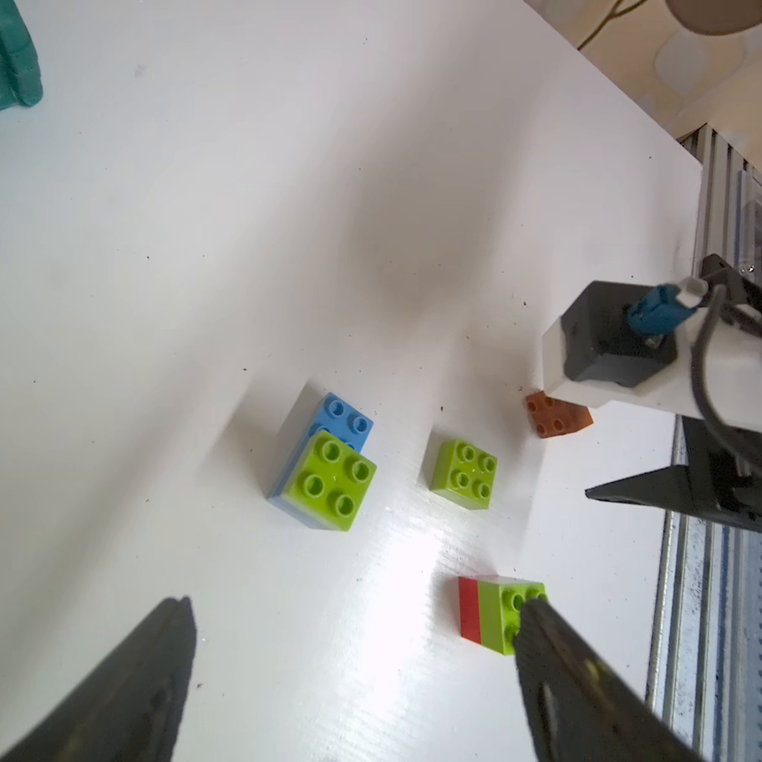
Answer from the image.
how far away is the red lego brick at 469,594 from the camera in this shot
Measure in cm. The depth is 25.1cm.
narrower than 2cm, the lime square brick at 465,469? No.
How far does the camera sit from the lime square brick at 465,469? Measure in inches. About 10.3in.
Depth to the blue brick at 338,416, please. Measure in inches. Looks like 9.2in.
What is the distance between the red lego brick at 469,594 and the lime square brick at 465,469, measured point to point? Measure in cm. approx 6.7cm
